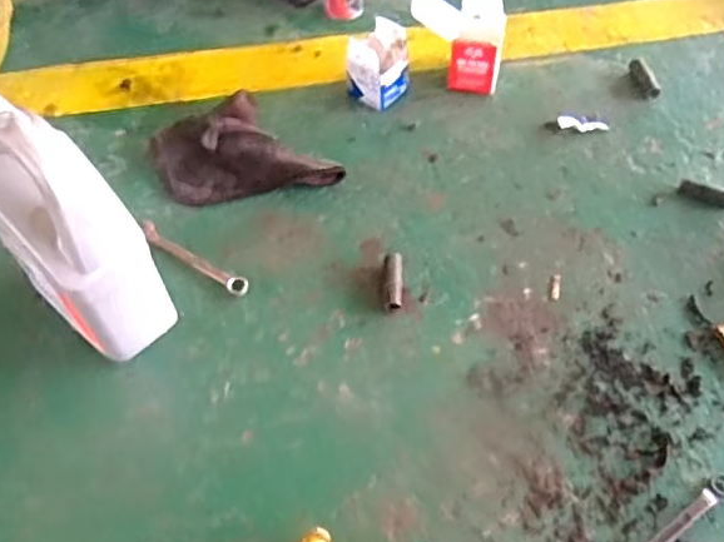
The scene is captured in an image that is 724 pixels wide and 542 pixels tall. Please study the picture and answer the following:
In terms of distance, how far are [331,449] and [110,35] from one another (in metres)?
0.820

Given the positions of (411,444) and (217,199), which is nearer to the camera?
(411,444)

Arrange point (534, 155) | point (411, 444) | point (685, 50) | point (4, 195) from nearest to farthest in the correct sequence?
point (4, 195)
point (411, 444)
point (534, 155)
point (685, 50)

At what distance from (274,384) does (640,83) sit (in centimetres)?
74.2

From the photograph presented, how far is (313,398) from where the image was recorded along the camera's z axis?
82.2cm

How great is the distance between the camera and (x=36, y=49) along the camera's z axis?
1.158m

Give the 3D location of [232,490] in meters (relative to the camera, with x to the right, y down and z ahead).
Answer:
(-0.140, 0.237, 0.763)

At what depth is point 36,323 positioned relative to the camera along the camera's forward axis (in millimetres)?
891

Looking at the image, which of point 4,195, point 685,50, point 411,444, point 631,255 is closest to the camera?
point 4,195

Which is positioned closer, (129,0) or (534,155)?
(534,155)

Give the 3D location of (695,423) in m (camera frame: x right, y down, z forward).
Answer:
(0.385, 0.177, 0.779)

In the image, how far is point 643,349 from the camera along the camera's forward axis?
836mm

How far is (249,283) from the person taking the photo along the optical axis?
2.980ft

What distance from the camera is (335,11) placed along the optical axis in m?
1.228

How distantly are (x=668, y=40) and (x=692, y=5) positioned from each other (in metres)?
0.090

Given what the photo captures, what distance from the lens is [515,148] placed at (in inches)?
41.07

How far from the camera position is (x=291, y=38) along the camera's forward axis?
3.924 feet

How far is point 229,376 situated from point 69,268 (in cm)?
22.6

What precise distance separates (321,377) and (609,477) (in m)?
0.346

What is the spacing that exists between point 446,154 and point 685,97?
1.343 ft

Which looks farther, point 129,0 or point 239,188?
point 129,0

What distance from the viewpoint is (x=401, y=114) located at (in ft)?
3.575

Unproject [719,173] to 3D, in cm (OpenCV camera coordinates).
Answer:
(53.0, -14.5, 100.2)
